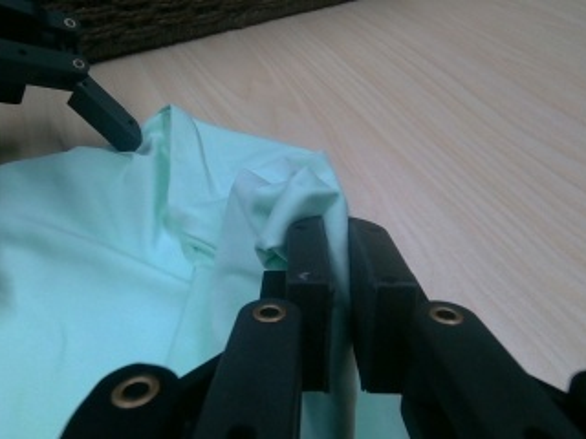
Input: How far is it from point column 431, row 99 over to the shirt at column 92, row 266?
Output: Around 21.7 cm.
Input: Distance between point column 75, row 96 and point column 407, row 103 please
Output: Around 19.0 cm.
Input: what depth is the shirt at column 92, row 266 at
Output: Around 17.5 cm.
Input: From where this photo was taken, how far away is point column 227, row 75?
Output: Around 27.5 cm.
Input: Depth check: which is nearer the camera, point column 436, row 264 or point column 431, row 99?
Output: Point column 436, row 264.
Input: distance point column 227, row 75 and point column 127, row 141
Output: Around 9.7 cm.
